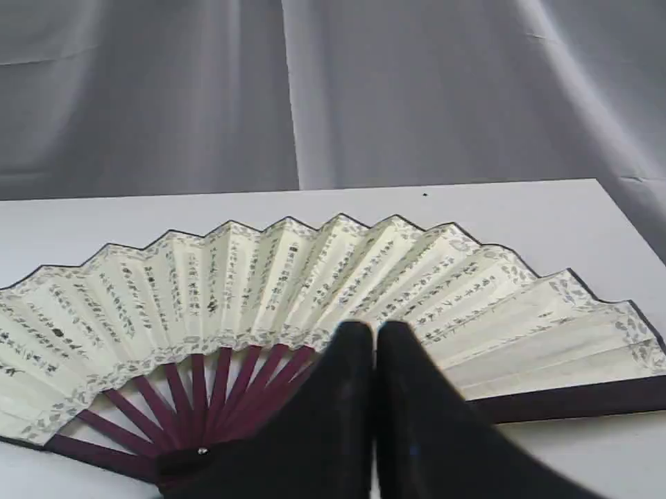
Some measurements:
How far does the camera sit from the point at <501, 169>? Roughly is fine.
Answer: 1.4 m
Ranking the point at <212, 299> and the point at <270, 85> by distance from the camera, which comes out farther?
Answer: the point at <270, 85>
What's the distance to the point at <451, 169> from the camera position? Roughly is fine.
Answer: 1.5 m
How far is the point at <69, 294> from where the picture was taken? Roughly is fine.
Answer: 0.5 m
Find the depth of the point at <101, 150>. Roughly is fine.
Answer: 1.5 m
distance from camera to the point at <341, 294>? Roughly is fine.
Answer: 0.5 m
